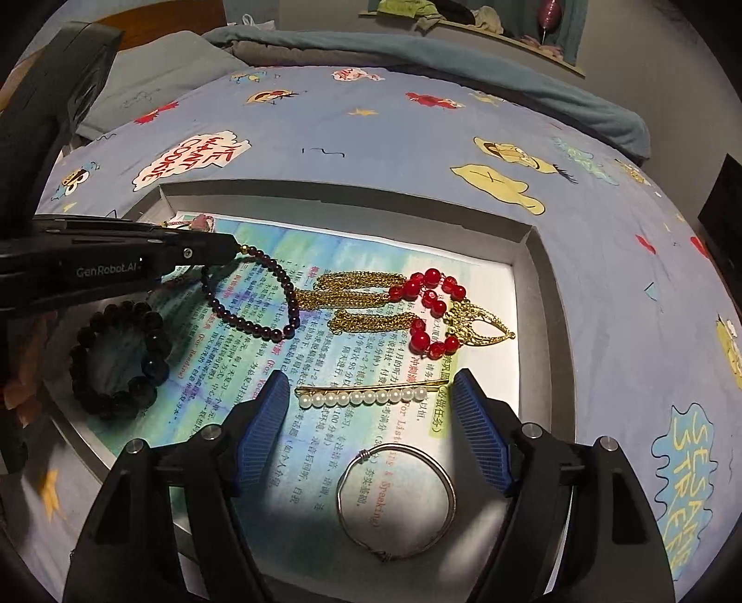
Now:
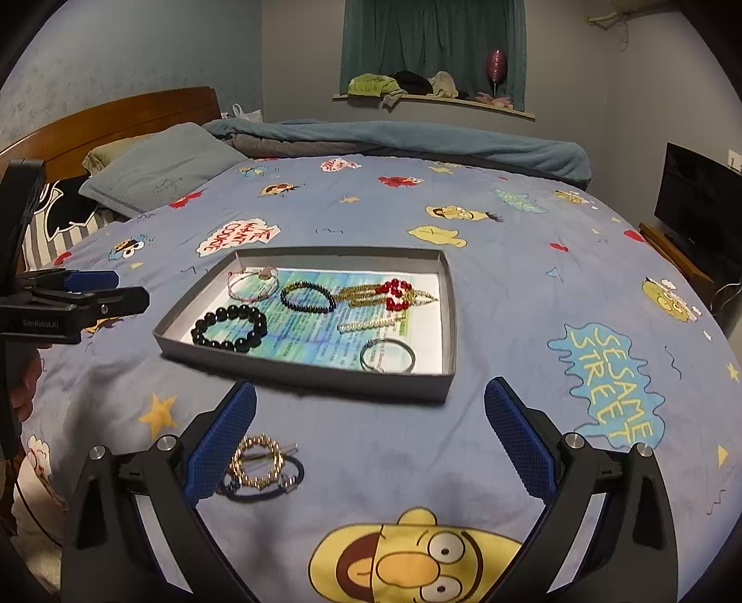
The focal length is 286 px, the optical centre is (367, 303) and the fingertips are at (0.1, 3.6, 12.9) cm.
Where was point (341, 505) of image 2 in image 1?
out of view
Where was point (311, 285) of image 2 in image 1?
[264, 260]
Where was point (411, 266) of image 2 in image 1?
[463, 242]
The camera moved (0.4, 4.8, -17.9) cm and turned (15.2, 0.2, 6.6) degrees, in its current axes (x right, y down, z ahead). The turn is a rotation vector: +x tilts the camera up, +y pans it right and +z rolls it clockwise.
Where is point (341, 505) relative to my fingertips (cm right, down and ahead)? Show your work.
Same point in image 1: out of view, so can't triangulate
Estimated depth ≈ 14.8 cm
Right of the camera ≈ -1.6 cm
Down from the camera ≈ 12.8 cm
Offset = (right, down, depth) - fingertips = (-1.6, 12.8, 14.8) - (0.1, 3.6, 12.9) = (-1.7, 9.2, 1.9) cm
Would the fingertips close on that exact spot? no
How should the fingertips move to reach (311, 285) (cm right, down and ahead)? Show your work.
Same point in image 1: (264, 260)
Lens distortion: small
Without the rotation = (264, 260) rotated by (-15.2, -0.2, -6.6) degrees = (263, 348)
Parallax in y = 348 - 285 = 63 px
Pixels from centre = 348 - 303 = 45 px
Depth = (focal length * move down - pixels from centre * move ahead) / parallax = (286 * 4.8 - 45 * (-17.9)) / 63 = (1372.8 - (-805.5)) / 63 = 2178.3 / 63 = 34.6 cm
Right of the camera = (x - centre x) * depth / focal length = (311 - 367) * 34.6 / 286 = -6.8 cm
Down from the camera = (y - centre y) * depth / focal length = (285 - 303) * 34.6 / 286 = -2.2 cm
Offset = (right, down, depth) - fingertips = (-6.8, -2.2, 34.6) - (0.1, 3.6, 12.9) = (-6.9, -5.8, 21.7) cm
Would the fingertips close on that exact spot? no
